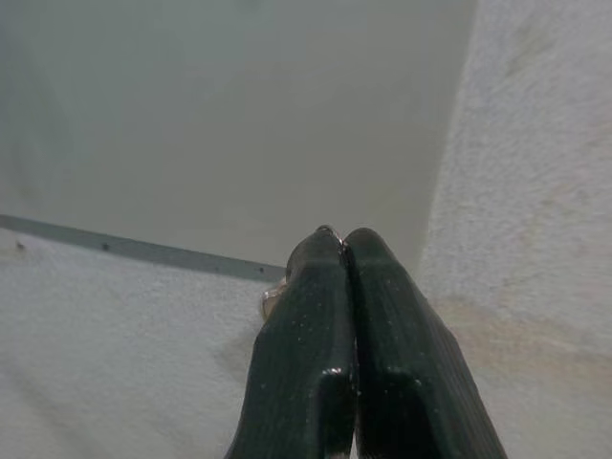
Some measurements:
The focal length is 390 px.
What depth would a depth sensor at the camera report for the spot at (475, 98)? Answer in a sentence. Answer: Its depth is about 14.0 centimetres.
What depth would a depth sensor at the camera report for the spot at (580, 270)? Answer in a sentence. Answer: Its depth is about 15.4 centimetres.
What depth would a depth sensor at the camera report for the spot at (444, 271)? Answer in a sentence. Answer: Its depth is about 16.4 centimetres.
